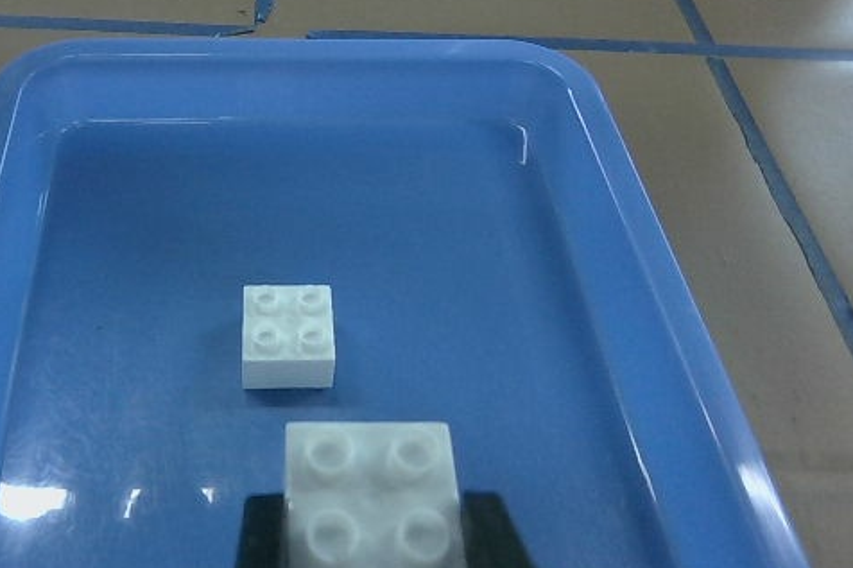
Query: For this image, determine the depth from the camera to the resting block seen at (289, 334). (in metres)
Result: 0.287
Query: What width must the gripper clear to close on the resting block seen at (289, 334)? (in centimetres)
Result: 3.1
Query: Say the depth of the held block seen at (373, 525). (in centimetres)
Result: 14.9
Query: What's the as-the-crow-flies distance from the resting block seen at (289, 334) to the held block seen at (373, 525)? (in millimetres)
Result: 141
